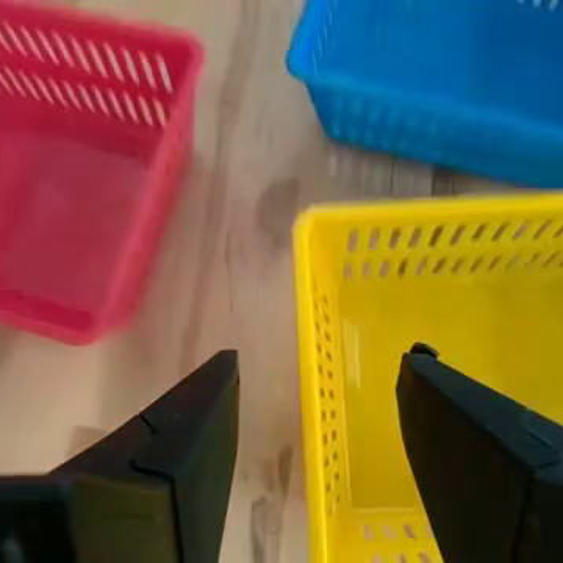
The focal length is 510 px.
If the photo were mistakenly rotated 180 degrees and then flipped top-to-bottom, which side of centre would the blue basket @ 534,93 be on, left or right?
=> left
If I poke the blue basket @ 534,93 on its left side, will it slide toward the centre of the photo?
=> no
